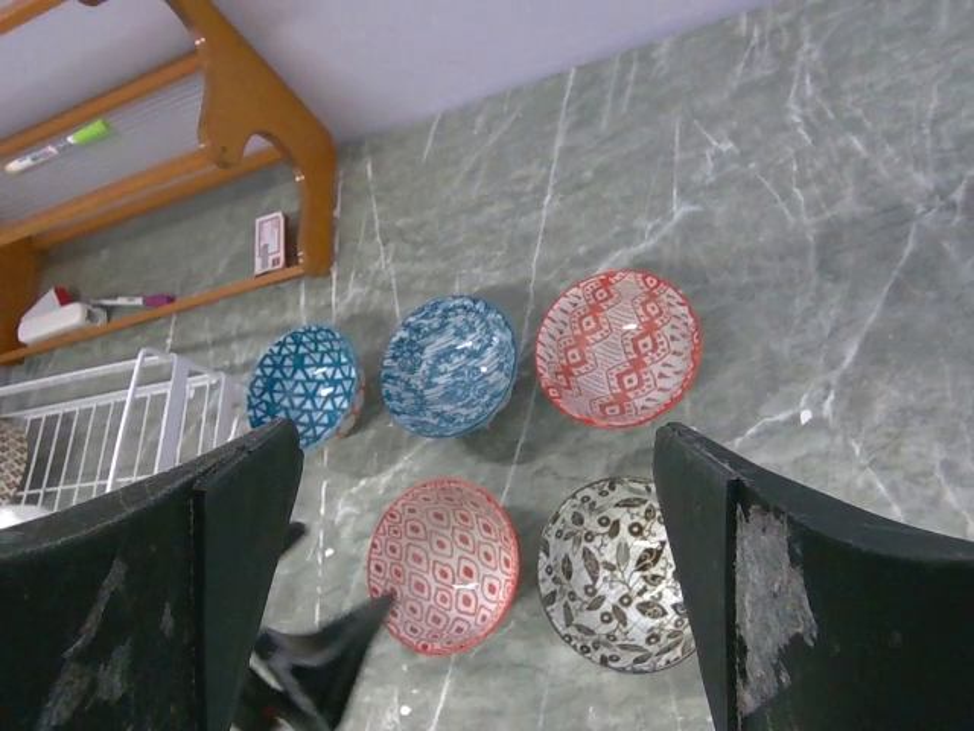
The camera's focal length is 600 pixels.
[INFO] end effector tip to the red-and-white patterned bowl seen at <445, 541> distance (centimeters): 34.7
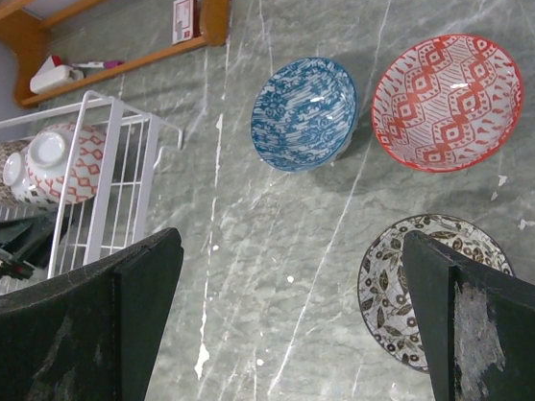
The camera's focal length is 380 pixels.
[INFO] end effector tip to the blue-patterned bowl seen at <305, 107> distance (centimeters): 29.2
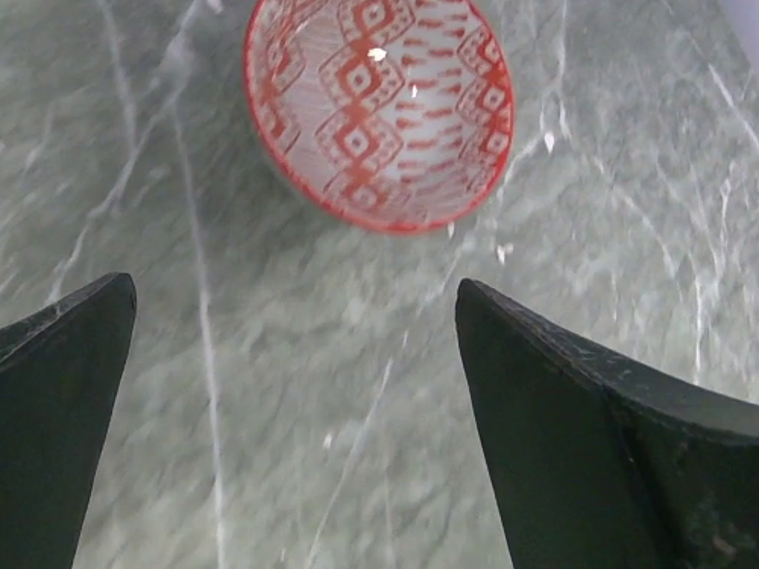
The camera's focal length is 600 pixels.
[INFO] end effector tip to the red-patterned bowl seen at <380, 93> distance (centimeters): 15.9
